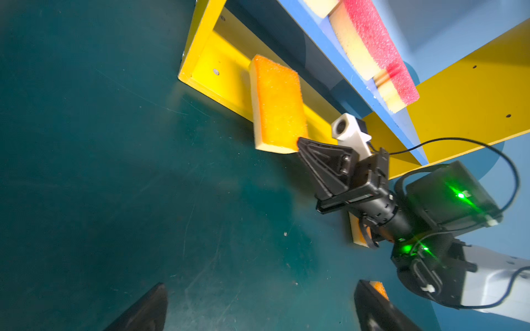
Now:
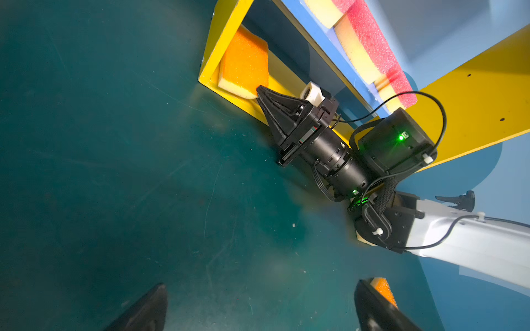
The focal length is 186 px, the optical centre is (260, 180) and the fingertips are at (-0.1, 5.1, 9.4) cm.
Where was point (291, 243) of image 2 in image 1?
[283, 254]
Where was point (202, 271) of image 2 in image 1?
[180, 297]
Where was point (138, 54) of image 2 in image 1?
[104, 50]
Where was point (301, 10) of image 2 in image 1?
[295, 5]
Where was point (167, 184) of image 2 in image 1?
[140, 200]
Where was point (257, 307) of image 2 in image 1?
[243, 329]
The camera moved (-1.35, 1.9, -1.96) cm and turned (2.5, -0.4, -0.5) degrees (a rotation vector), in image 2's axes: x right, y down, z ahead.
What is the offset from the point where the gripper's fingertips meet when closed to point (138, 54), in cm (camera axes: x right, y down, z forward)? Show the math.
Same point in image 1: (104, 50)
Lens distortion: small
With the camera's turn undone = (104, 50) rotated by (-2.5, 0.4, 0.5) degrees = (112, 61)
Parallax in x = 112 − 138 = -26 px
Pixels from centre = 112 − 260 = -148 px
Depth = (focal length × move right − pixels from centre × move ahead) / parallax = (186 × (-1.35) − (-148) × (-1.96)) / (-26) = (-251.1 − 290.08) / (-26) = -541.18 / (-26) = 20.8 cm
Right of the camera ≈ -13.7 cm
Down from the camera ≈ -13.3 cm
Offset = (right, down, depth) − fingertips = (-13.7, -13.3, 20.8) − (-0.1, 5.1, 9.4) = (-13.6, -18.4, 11.4) cm
Between the fingers? no
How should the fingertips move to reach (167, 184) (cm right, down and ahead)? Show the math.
Same point in image 1: (140, 200)
Lens distortion: small
With the camera's turn undone = (140, 200) rotated by (-2.5, 0.4, 0.5) degrees = (141, 207)
Parallax in x = 141 − 167 = -26 px
Pixels from centre = 141 − 260 = -119 px
Depth = (focal length × move right − pixels from centre × move ahead) / parallax = (186 × (-1.35) − (-119) × (-1.96)) / (-26) = (-251.1 − 233.24) / (-26) = -484.34 / (-26) = 18.6 cm
Right of the camera = (x − centre x) × depth / focal length = (167 − 260) × 18.6 / 186 = -9.3 cm
Down from the camera = (y − centre y) × depth / focal length = (184 − 180) × 18.6 / 186 = 0.4 cm
Offset = (right, down, depth) − fingertips = (-9.3, 0.4, 18.6) − (-0.1, 5.1, 9.4) = (-9.2, -4.7, 9.2) cm
Between the fingers? no
